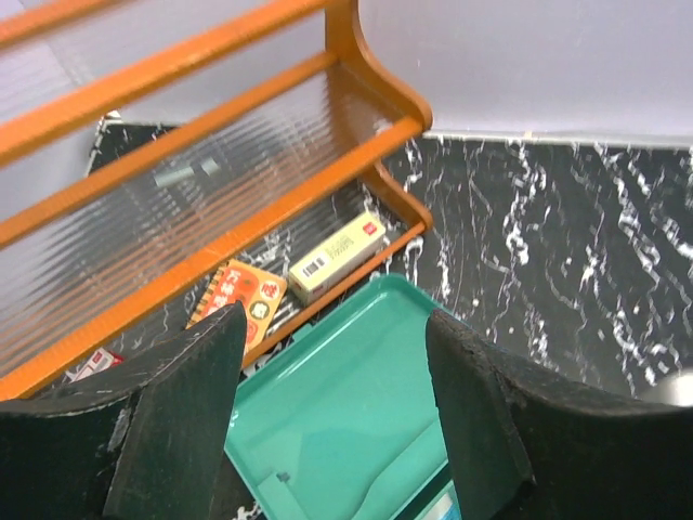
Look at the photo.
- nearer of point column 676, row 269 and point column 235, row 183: point column 235, row 183
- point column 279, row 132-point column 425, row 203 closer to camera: point column 279, row 132
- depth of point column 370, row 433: 13 in
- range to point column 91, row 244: 14 in
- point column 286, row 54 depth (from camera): 21 in
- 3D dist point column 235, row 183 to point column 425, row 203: 11 in
